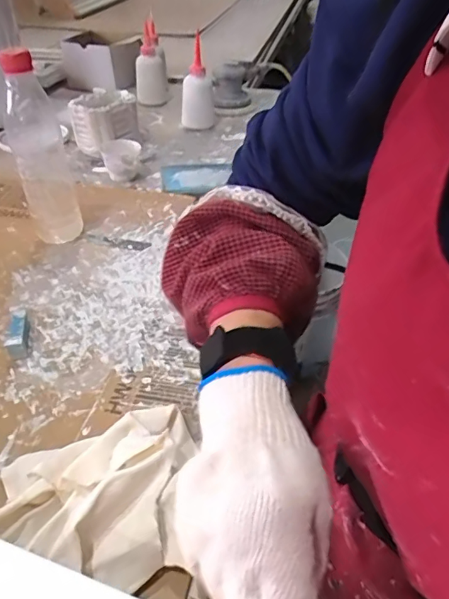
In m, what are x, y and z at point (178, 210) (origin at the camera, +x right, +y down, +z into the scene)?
(-0.065, -0.126, 0.681)

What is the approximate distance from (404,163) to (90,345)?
1.220 feet

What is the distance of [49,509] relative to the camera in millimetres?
337

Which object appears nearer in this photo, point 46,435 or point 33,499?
point 33,499

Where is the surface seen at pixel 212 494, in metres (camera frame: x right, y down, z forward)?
(-0.006, 0.096, 0.237)

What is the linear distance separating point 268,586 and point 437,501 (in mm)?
87

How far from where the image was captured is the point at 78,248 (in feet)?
2.019

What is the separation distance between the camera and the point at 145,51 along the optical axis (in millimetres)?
1006

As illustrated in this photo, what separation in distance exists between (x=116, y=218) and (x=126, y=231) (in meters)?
0.032

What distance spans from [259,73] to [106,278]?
74.0 cm

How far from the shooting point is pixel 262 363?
27.6cm

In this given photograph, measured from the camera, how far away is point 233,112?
100.9 cm

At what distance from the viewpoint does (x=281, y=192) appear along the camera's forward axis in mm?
327

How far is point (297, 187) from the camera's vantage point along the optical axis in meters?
0.328

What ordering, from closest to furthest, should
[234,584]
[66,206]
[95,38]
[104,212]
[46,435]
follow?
1. [234,584]
2. [46,435]
3. [66,206]
4. [104,212]
5. [95,38]

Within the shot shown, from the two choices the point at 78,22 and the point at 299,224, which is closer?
the point at 299,224

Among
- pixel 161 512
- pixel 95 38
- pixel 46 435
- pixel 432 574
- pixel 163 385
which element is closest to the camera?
pixel 432 574

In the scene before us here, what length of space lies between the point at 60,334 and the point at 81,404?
0.099 meters

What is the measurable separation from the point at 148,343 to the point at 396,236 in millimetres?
349

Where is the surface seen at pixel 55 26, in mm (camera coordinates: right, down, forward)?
(-572, -921, 1622)

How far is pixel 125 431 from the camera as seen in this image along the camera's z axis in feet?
1.211

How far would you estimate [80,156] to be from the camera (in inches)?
33.10

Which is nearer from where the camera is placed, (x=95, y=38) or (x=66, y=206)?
(x=66, y=206)
